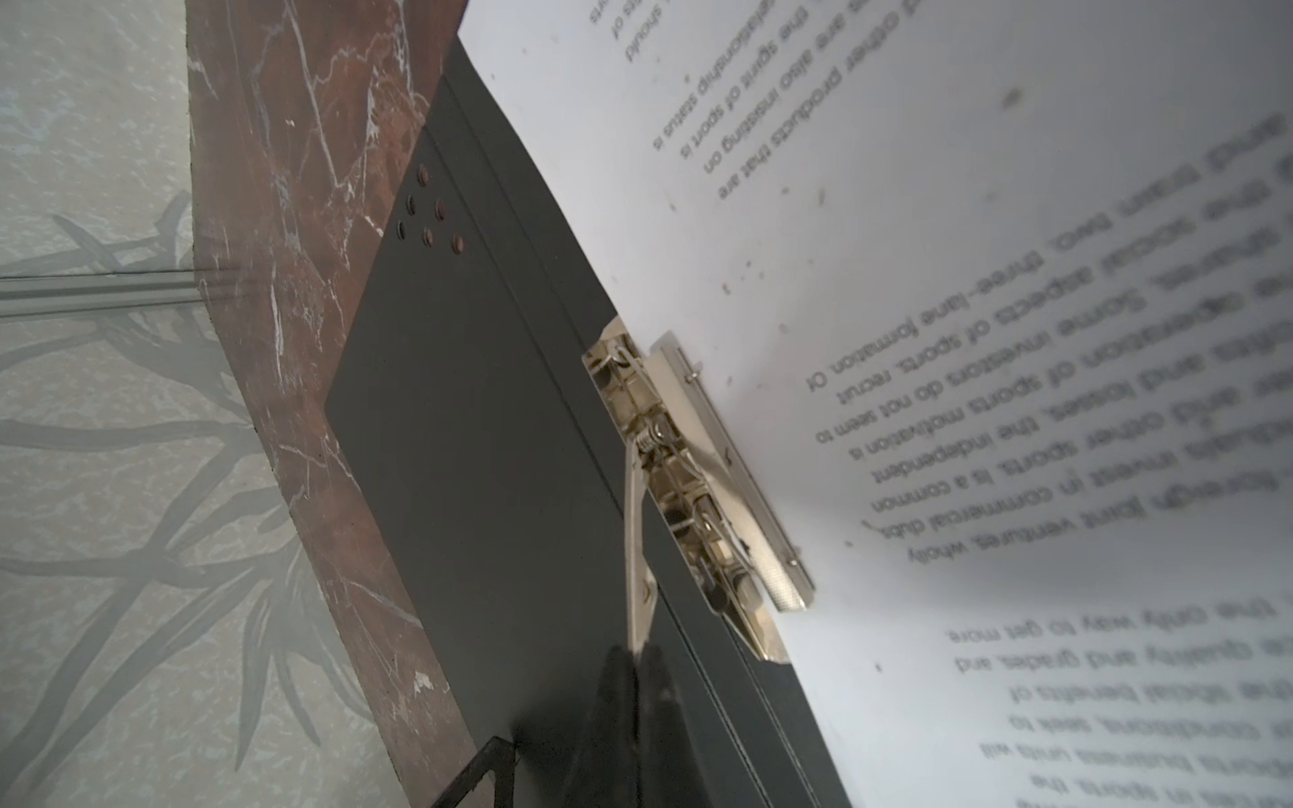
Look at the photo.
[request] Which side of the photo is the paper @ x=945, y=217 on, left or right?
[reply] Right.
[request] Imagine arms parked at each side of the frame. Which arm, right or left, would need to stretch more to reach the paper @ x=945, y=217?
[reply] Left.
